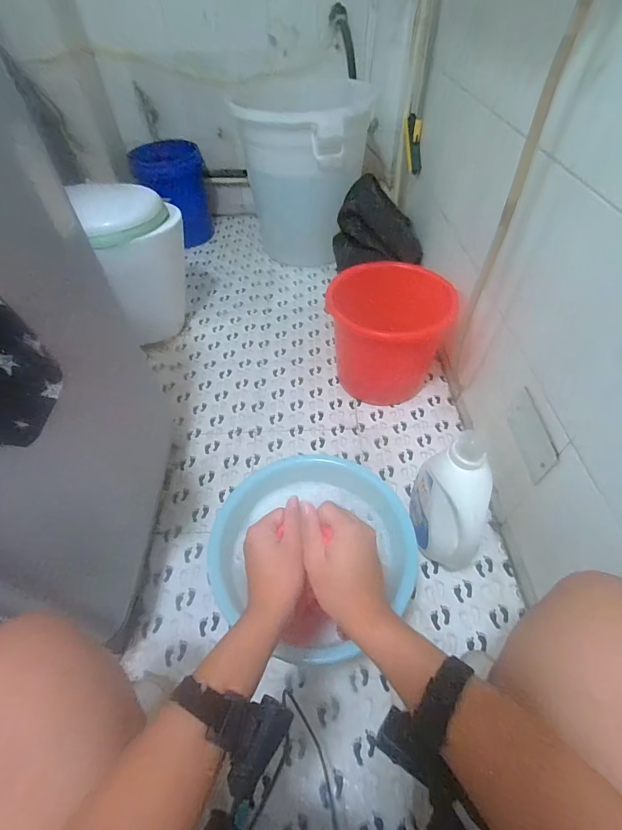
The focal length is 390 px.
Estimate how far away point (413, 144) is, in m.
1.466
